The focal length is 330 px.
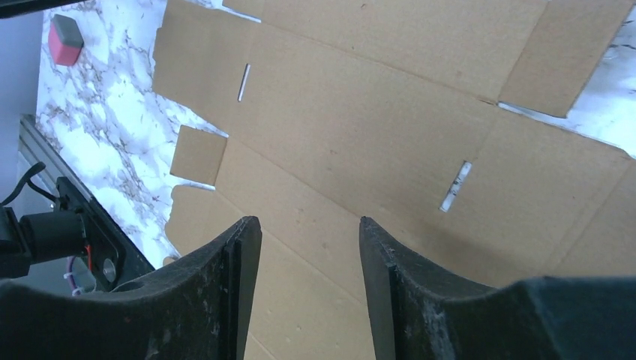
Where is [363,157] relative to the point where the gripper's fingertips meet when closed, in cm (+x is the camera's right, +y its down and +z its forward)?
(3.2, -3.4, 5.5)

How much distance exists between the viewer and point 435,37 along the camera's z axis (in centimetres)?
17.5

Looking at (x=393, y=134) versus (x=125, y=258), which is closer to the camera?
(x=393, y=134)

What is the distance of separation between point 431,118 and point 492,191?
0.050 meters

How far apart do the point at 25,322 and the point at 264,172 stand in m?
0.219

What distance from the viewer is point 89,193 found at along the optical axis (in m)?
0.442

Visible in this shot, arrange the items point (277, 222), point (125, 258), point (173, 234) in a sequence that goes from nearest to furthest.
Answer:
point (277, 222)
point (173, 234)
point (125, 258)

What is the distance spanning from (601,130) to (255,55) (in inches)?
8.53

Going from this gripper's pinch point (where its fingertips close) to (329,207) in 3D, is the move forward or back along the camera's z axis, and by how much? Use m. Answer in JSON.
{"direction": "forward", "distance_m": 0.072}

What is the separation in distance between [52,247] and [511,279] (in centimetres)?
48.9

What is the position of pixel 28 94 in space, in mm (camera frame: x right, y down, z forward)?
(-504, -152, 555)

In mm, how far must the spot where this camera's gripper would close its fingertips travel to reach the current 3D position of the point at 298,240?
94

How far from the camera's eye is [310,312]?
238 mm

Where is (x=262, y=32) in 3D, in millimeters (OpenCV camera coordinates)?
(-43, -112, 242)

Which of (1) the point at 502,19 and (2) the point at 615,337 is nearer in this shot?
(2) the point at 615,337

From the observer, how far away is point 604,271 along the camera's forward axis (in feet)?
0.469

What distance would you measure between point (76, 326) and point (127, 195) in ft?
1.280

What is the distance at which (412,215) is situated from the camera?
19.0 cm

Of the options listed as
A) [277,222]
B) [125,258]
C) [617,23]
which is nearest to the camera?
[617,23]

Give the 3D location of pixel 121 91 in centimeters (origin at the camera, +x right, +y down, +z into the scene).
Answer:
(-22.6, -10.3, 36.8)

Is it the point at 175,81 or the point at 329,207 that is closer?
the point at 329,207

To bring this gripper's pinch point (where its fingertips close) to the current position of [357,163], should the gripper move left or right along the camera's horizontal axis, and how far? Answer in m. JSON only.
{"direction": "right", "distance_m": 0.029}

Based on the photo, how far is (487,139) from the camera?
165 millimetres

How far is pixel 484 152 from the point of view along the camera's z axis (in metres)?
0.166

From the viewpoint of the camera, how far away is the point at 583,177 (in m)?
0.145

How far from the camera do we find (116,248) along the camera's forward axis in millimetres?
392

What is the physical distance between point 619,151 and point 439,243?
0.090 metres
